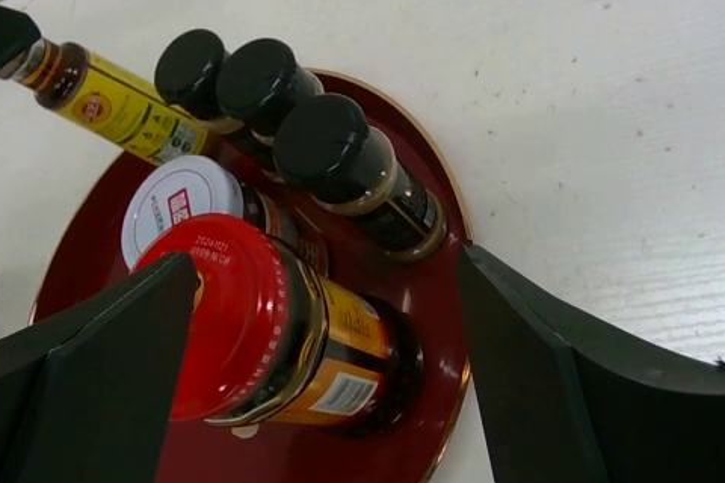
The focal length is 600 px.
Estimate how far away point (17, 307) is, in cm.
44.5
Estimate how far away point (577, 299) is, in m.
0.265
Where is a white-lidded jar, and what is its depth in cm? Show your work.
Position in the image: (192, 186)
Edges: (124, 217), (268, 197)
Apparent size = sqrt((268 - 124)^2 + (217 - 197)^2) = 145 px
True size ≈ 6.7 cm
Distance = focal length * true size / apparent size = 600 * 6.7 / 145 = 27.7 cm
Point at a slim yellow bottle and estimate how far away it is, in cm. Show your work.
Position in the image: (77, 85)
Edges: (91, 130), (123, 70)
Apparent size = sqrt((123 - 91)^2 + (130 - 70)^2) = 68 px
True size ≈ 3.5 cm
Distance = focal length * true size / apparent size = 600 * 3.5 / 68 = 30.9 cm
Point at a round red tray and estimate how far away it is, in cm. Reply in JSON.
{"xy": [292, 482], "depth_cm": 28.9}
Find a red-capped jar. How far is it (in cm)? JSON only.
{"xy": [286, 346], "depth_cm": 17.8}
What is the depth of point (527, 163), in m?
0.302
